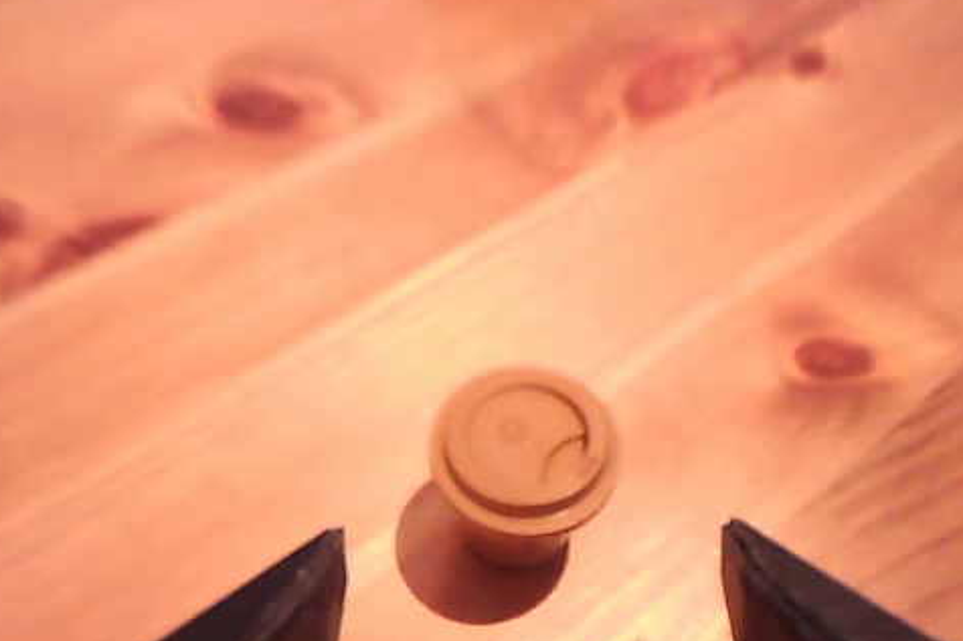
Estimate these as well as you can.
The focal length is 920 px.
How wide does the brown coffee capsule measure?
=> Approx. 1.1 inches
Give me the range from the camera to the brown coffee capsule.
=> Approx. 5.7 inches
